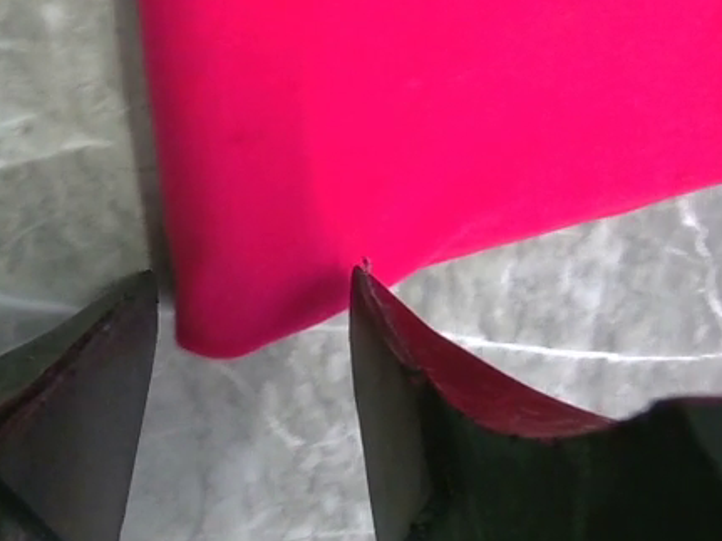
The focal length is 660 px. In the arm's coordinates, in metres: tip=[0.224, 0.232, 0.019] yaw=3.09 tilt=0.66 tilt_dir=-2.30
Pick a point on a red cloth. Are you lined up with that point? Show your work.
Red cloth: pixel (444, 34)
Going straight down, the gripper lands at: (238, 275)
Error right in the image ~ 0.054 m
Error up in the image ~ 0.052 m
Image right, in the arm's axes = (cos(yaw), sin(yaw)) = (cos(3.09), sin(3.09)) = (-0.999, 0.052)
Image up, in the arm's axes = (-sin(yaw), cos(yaw)) = (-0.052, -0.999)
Move = error right * image right + error up * image up = 0.054 * (-0.999, 0.052) + 0.052 * (-0.052, -0.999) = (-0.057, -0.049) m
New position = tip + move = (0.224, 0.232) + (-0.057, -0.049) = (0.167, 0.183) m
Distance to move = sqrt((-0.057)**2 + (-0.049)**2) = 0.075 m
Lined up (within 0.02 m)? 0.075 >= 0.02, so no
